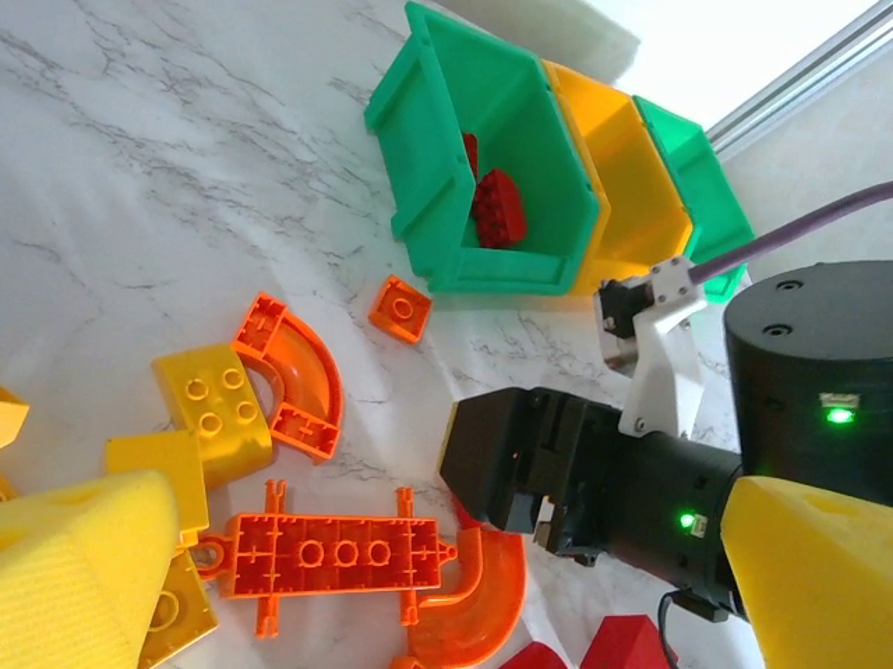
The breadth of the small orange square at [401, 310] is about 0.033 meters.
Of the two, the yellow bin at [643, 230] and the yellow brick at [205, 386], the farther is the yellow bin.
Judging from the image, the yellow brick at [205, 386] is about 0.060 meters long.
Relative to the camera, the small orange square at [401, 310] sits at a depth of 0.329 meters.
